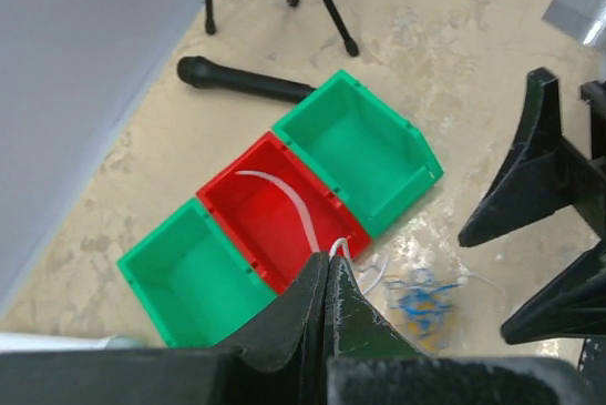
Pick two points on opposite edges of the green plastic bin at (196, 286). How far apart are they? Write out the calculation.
True size ~ 11.8 cm
Opposite edges: (150, 317), (234, 247)
Size in the image = sqrt((234 - 150)**2 + (317 - 247)**2) = 109 px
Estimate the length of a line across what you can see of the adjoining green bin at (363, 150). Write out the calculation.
True size ~ 18.4 cm
Opposite edges: (312, 94), (412, 202)
Size in the image = sqrt((412 - 312)**2 + (202 - 94)**2) = 147 px
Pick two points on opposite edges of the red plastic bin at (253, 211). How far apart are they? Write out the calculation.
True size ~ 11.8 cm
Opposite edges: (242, 253), (323, 184)
Size in the image = sqrt((323 - 242)**2 + (253 - 184)**2) = 106 px
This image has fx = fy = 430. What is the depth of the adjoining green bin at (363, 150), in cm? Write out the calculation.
Distance = focal length * true size / size in the image = 430 * 18.4 / 147 = 53.8 cm
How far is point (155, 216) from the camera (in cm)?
60.7
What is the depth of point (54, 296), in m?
0.588
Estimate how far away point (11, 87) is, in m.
0.552
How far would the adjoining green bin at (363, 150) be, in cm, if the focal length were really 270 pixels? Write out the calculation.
Distance = focal length * true size / size in the image = 270 * 18.4 / 147 = 33.8 cm
